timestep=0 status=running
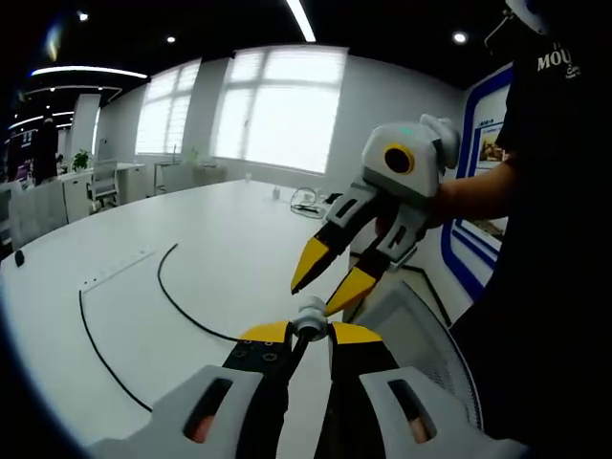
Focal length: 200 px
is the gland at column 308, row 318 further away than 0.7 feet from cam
No.
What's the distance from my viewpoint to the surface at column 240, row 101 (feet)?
About 7.6 feet.
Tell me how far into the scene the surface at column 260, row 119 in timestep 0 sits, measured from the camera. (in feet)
About 7.7 feet.
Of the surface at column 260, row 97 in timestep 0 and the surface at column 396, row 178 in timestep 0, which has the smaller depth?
The surface at column 396, row 178 in timestep 0.
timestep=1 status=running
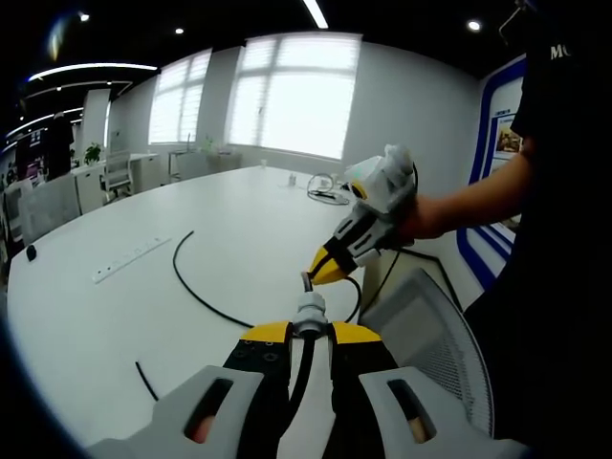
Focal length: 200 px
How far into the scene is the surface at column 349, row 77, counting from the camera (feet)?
About 6.1 feet.
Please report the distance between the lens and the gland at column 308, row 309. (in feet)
About 0.4 feet.
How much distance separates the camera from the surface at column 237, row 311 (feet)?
About 1.2 feet.
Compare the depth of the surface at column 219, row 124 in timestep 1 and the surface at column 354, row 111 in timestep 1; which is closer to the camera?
The surface at column 354, row 111 in timestep 1.
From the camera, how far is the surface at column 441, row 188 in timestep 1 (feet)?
About 6.4 feet.
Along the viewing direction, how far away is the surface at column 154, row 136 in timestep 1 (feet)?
About 10.1 feet.
